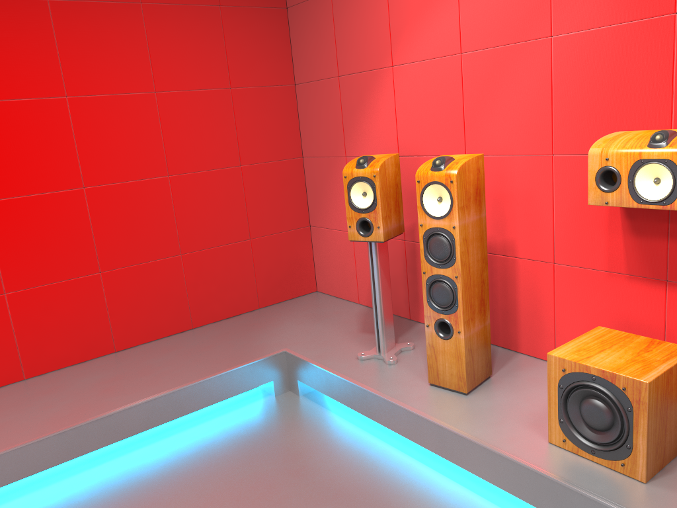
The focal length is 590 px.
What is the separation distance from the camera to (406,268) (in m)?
3.55

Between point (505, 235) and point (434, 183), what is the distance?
65 centimetres

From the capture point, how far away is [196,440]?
2933mm

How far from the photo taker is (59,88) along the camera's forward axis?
318 cm

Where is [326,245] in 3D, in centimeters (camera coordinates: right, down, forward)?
(-9, -6, 418)

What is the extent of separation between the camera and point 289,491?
2.46 meters

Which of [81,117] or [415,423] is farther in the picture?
[81,117]

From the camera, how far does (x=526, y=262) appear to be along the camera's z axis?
9.31ft

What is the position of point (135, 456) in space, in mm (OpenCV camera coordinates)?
(-982, 982, 2841)

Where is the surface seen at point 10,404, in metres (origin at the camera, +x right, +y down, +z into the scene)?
(-1.66, 0.76, 2.96)

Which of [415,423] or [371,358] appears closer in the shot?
[415,423]

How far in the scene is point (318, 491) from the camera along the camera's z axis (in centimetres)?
244

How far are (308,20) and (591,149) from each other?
2.25m

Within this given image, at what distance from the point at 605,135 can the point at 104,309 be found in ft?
9.26

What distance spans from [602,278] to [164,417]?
217 centimetres

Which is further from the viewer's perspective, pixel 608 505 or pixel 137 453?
pixel 137 453

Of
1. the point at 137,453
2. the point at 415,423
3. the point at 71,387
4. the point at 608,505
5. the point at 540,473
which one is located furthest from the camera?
the point at 71,387

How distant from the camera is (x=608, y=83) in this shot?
2.34 metres

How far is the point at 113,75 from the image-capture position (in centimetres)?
334

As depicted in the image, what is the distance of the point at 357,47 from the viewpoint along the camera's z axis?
11.4 feet

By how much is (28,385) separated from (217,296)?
4.00 ft

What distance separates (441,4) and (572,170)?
1.08m

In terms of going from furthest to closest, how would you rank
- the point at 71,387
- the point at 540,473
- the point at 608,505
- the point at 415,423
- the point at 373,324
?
the point at 373,324
the point at 71,387
the point at 415,423
the point at 540,473
the point at 608,505
